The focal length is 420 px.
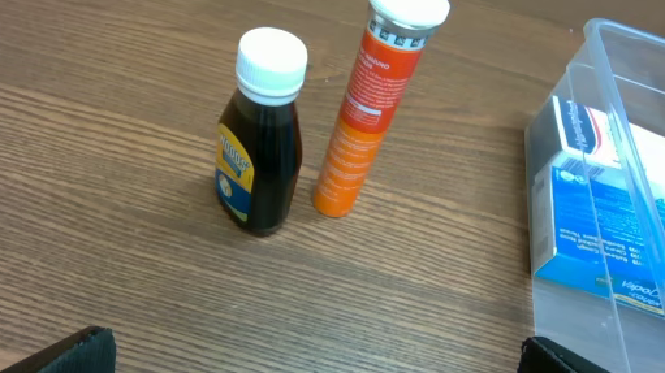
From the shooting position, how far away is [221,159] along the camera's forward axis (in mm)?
225

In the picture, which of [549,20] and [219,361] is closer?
[219,361]

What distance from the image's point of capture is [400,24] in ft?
0.558

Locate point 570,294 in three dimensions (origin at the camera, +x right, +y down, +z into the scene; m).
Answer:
(0.150, 0.068, 0.268)

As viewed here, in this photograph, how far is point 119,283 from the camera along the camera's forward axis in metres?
0.210

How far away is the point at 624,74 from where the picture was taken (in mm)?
338

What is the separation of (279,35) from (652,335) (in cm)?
25.6

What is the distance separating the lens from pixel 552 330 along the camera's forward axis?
254 mm

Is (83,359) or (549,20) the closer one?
(83,359)

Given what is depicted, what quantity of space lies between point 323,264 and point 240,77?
119 mm

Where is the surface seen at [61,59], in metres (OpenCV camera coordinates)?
(-0.202, -0.095, 0.309)

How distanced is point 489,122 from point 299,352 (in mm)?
273

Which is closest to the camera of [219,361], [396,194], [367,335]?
[219,361]

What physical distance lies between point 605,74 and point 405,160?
0.446 ft

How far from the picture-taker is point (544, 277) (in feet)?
0.880

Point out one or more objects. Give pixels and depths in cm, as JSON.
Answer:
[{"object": "dark bottle", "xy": [262, 133], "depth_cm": 19.6}]

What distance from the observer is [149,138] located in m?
0.278

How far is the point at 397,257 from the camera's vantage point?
10.35 inches
